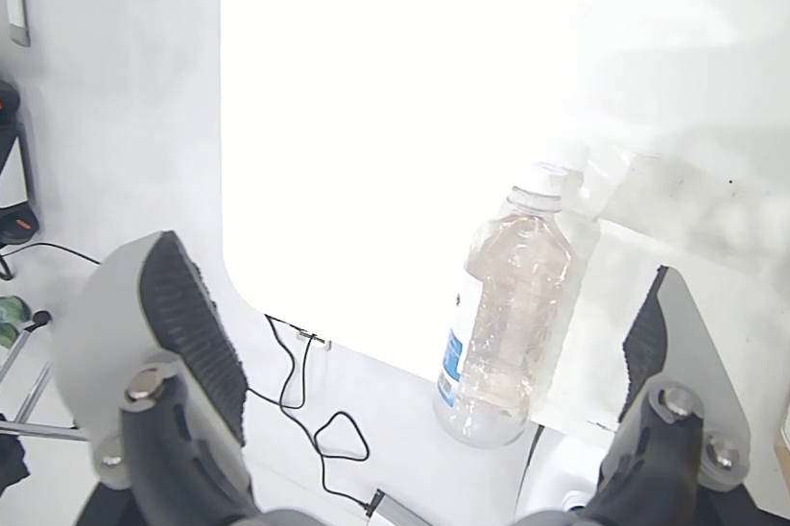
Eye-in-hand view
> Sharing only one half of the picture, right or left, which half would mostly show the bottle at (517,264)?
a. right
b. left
a
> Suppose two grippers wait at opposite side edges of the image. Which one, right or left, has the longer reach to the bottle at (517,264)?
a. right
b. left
b
